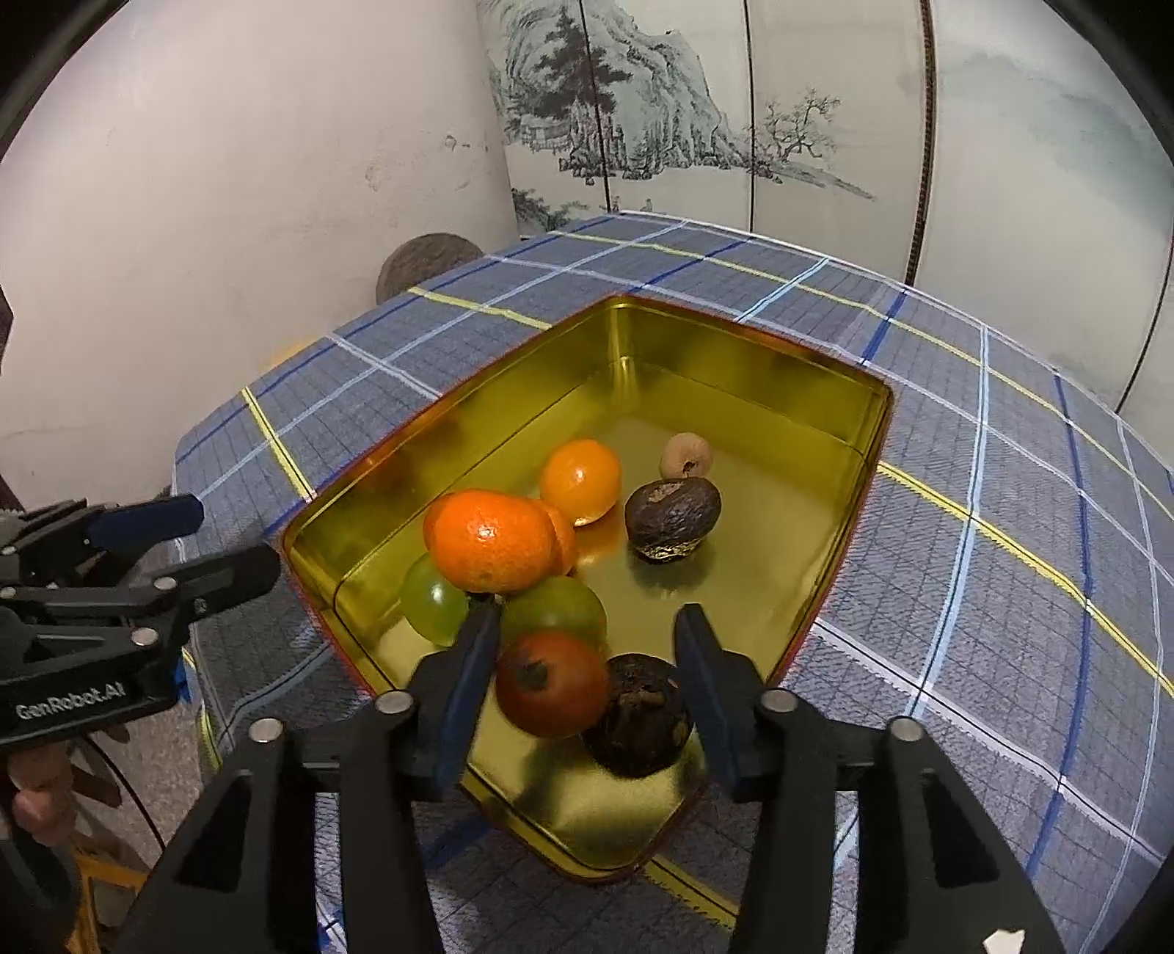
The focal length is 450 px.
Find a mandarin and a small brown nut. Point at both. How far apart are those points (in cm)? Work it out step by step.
Mandarin: at (580, 475), depth: about 18.3 cm
Small brown nut: at (687, 455), depth: about 19.5 cm
Difference in the image plane: about 4.8 cm
Depth difference = 19.5 - 18.3 = 1.2 cm
Total distance = sqrt(difference in the image plane^2 + depth difference^2) = sqrt(4.8^2 + 1.2^2) = 4.9 cm
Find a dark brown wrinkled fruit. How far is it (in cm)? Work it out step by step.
Location: (670, 518)
Edges: (627, 527), (720, 509)
Span in pixels = sqrt((720 - 627)^2 + (527 - 509)^2) = 95 px
True span: about 3.7 cm
Depth = focal length * true span / span in pixels = 450 * 3.7 / 95 = 17.5 cm
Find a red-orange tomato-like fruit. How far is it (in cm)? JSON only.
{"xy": [552, 680], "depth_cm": 10.6}
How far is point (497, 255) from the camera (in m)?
0.490
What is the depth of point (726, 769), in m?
0.065
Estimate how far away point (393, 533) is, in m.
0.205
